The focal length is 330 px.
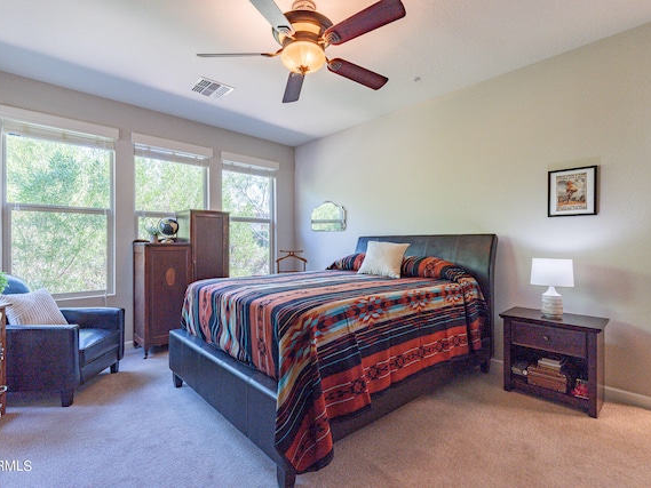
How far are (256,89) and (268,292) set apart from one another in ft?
7.65

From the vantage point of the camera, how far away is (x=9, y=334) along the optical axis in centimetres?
229

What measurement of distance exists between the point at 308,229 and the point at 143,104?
2796mm

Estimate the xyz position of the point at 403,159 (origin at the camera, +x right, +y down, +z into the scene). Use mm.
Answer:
(948, -1039, 4020)

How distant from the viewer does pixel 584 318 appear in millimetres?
2618

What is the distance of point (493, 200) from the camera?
3.27m

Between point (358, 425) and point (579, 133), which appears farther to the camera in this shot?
point (579, 133)

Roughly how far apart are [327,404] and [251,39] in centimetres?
265

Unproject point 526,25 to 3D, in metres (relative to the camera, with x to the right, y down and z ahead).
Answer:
(1.49, -1.62, 2.46)

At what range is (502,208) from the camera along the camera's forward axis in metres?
3.21

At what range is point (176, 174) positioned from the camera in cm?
416

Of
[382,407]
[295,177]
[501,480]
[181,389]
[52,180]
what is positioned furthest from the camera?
[295,177]

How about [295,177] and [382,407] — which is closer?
[382,407]

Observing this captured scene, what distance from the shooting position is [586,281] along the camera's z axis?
9.01 ft

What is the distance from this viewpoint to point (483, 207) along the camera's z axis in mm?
3343

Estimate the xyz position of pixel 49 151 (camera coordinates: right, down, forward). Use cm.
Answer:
(-285, -96, 327)

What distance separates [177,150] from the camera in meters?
4.10

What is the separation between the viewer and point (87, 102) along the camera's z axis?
343 centimetres

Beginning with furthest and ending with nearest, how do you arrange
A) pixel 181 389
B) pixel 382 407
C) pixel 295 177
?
pixel 295 177, pixel 181 389, pixel 382 407

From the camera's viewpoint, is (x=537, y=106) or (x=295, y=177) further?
(x=295, y=177)

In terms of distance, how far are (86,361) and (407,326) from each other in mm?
2502

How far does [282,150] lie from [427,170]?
258cm

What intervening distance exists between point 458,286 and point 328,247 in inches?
95.9
